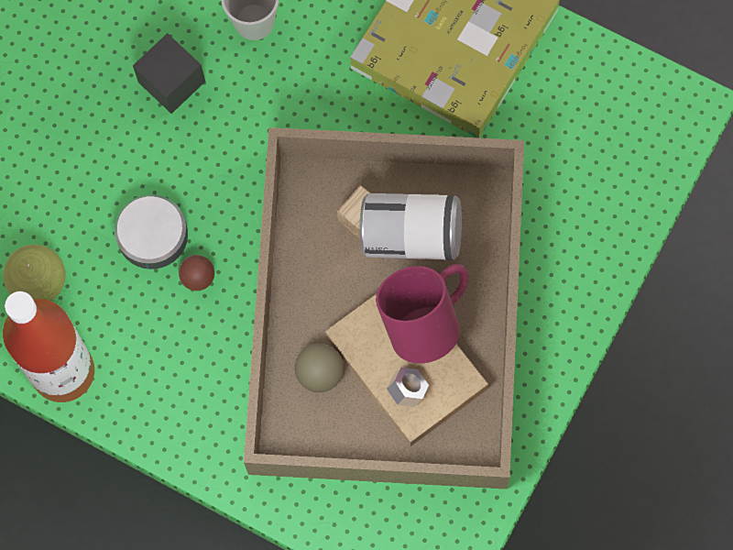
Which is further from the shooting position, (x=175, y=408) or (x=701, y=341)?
(x=701, y=341)

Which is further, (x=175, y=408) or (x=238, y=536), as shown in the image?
(x=238, y=536)

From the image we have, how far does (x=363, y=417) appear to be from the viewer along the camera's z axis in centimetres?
261.9

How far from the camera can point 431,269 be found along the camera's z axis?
2555mm

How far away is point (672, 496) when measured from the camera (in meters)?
3.220

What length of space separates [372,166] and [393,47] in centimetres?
14.5

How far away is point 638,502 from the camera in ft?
10.560

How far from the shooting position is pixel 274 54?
9.010ft

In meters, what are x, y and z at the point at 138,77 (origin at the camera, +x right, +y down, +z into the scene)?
(-0.275, -0.238, 2.710)

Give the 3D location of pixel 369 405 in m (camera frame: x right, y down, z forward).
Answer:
(0.004, 0.152, 2.623)

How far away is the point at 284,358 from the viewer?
103.93 inches

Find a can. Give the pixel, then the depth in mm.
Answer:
[151, 231], 2652 mm

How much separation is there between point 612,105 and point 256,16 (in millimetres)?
449

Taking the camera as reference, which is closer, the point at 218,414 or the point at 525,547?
the point at 218,414

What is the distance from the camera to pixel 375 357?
8.562 ft

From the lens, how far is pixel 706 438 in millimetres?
3242

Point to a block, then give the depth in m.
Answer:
(169, 73), 2.680 m

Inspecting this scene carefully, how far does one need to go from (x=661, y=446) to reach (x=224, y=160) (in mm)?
885

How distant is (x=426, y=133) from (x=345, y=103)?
0.345 feet
